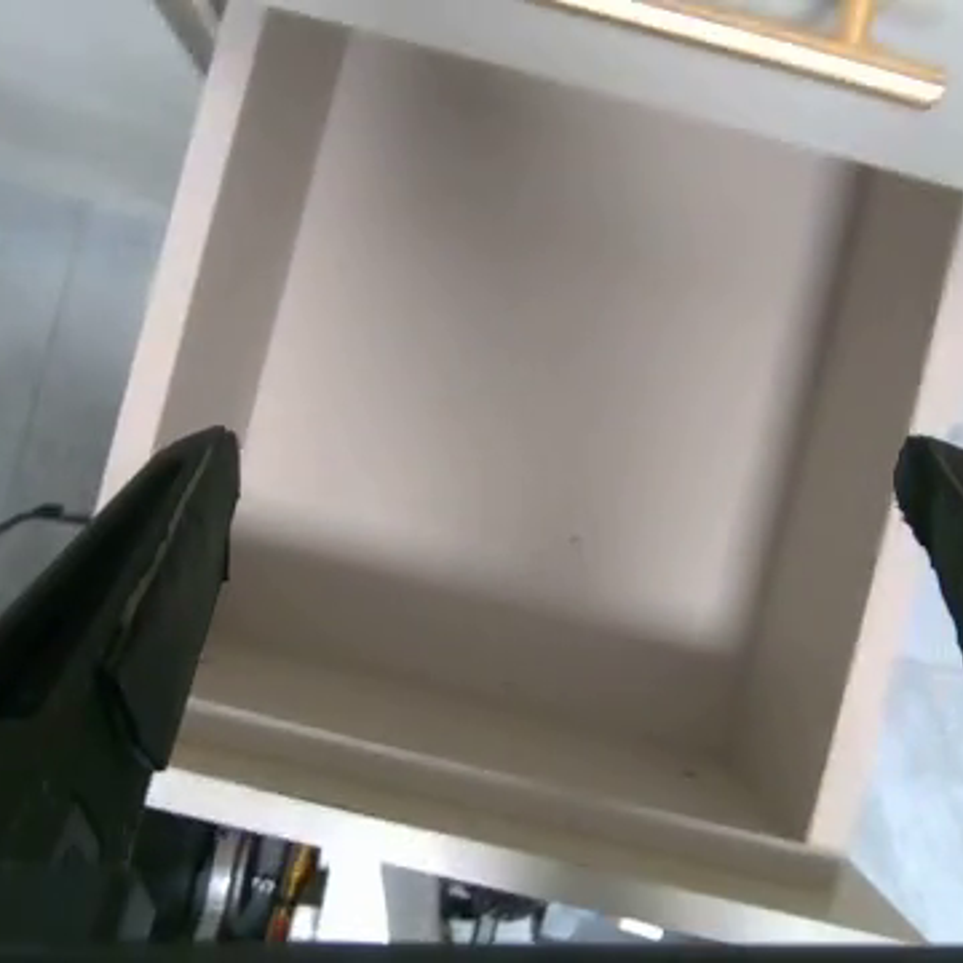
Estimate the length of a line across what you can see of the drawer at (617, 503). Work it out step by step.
True size ≈ 34.1 cm
Edge pixels: (128, 387), (917, 574)
Apparent size = √((917 - 128)² + (574 - 387)²) = 811 px
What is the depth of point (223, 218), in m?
0.370
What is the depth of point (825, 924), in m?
0.334
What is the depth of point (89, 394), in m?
0.851
